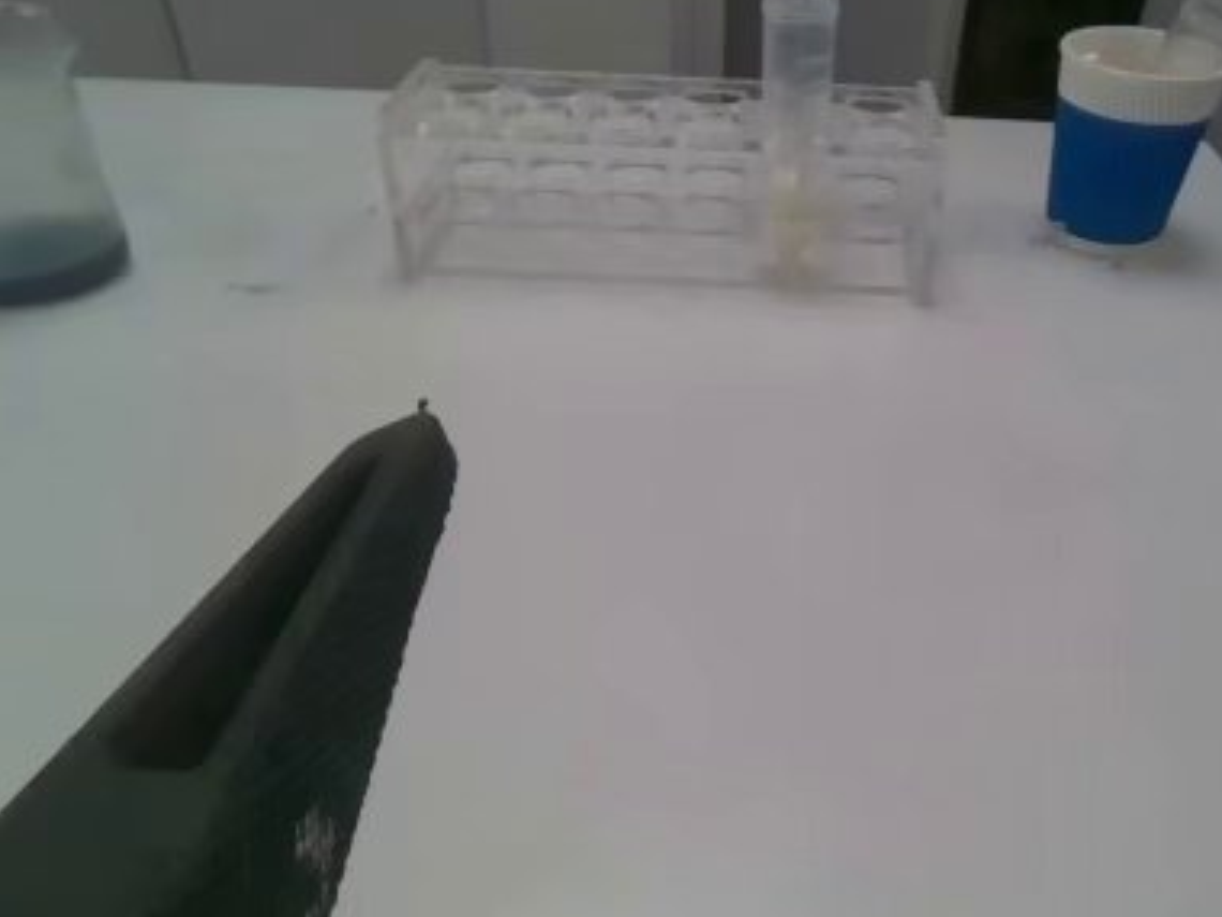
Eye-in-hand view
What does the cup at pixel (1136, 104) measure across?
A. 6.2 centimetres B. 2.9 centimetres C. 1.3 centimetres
A
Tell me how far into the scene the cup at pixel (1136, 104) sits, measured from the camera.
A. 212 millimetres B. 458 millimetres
B
